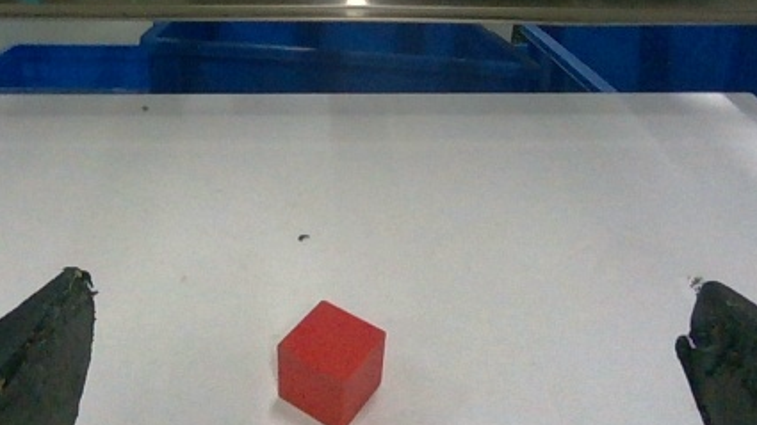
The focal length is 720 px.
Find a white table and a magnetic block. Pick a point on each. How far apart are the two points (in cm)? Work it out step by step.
White table: pixel (544, 212), depth ≈ 45.2 cm
Magnetic block: pixel (332, 363), depth ≈ 30.1 cm
Difference in the image plane ≈ 14.3 cm
Depth difference = 45.2 - 30.1 = 15.1 cm
Total distance = √(difference in the image plane² + depth difference²) = √(14.3² + 15.1²) = 20.8 cm
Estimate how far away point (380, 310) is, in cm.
37.4
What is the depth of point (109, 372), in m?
0.335
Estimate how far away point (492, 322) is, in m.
0.368
